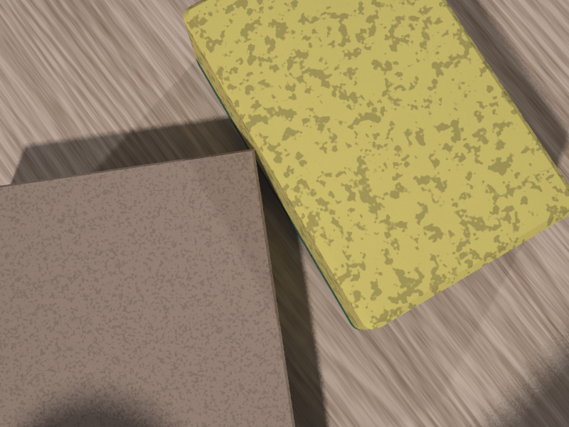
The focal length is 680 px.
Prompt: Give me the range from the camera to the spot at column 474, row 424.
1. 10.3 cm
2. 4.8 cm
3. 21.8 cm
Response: 3

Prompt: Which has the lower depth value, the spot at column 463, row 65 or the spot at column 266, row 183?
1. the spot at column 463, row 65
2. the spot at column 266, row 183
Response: 1

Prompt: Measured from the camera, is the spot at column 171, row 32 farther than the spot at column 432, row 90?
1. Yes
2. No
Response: 1

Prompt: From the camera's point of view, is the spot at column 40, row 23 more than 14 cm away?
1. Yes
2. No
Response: 1

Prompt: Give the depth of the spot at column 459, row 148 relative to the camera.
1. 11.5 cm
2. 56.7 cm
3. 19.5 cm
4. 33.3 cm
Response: 3

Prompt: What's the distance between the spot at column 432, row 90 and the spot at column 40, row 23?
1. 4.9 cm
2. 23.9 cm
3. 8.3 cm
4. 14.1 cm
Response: 4

